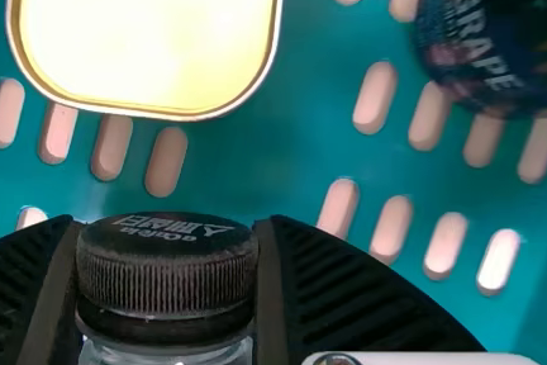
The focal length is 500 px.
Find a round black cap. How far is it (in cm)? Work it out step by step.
Position in the image: (165, 276)
Endpoints: (78, 276), (254, 281)
Span in pixels = √((254 - 78)² + (281 - 276)²) = 176 px
Actual span ≈ 3.7 cm
Distance from the camera = focal length · actual span / span in pixels = 500 · 3.7 / 176 = 10.5 cm
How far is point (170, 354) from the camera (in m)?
0.10
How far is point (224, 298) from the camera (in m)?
0.10
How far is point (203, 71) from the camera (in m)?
0.10
